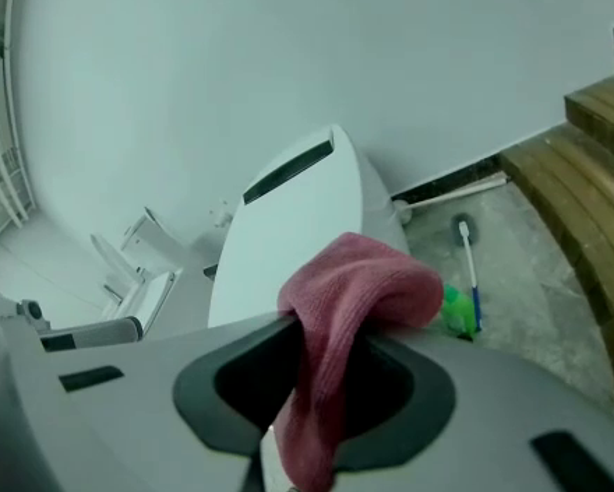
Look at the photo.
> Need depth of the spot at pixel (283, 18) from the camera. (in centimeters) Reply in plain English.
The spot at pixel (283, 18) lies at roughly 40.0 cm from the camera.
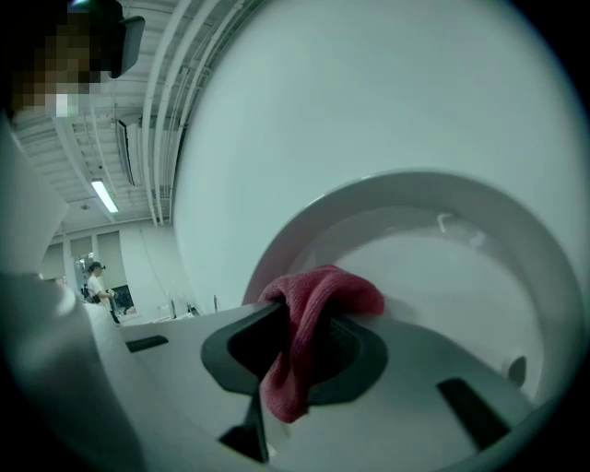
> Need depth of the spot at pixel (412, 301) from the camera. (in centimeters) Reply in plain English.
The spot at pixel (412, 301) lies at roughly 7.9 cm from the camera.
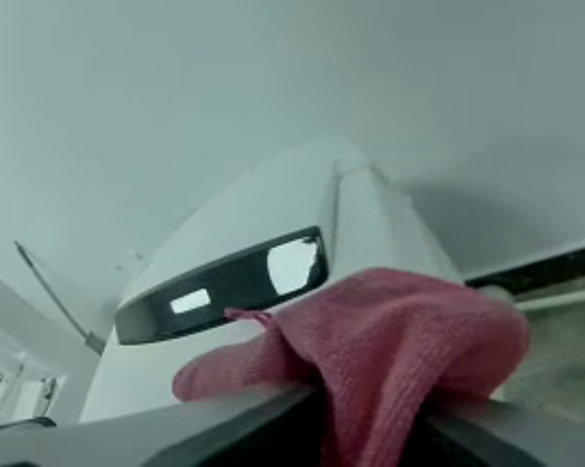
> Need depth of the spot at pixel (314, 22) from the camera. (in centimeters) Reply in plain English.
The spot at pixel (314, 22) lies at roughly 35.6 cm from the camera.
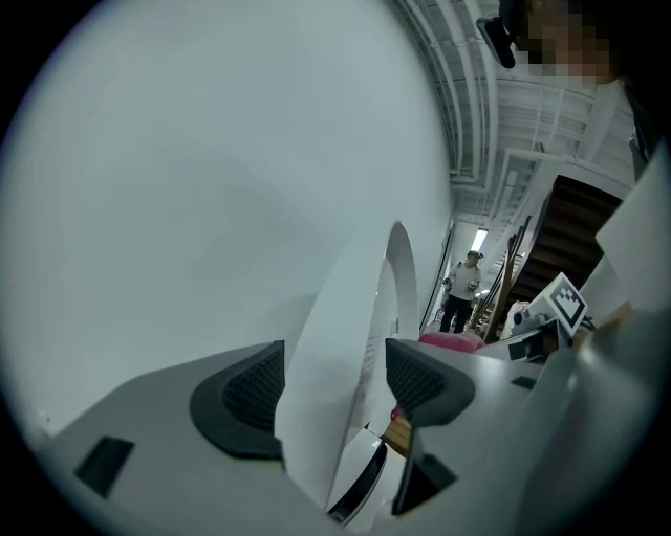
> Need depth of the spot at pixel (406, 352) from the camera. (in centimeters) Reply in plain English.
The spot at pixel (406, 352) lies at roughly 6.9 cm from the camera.
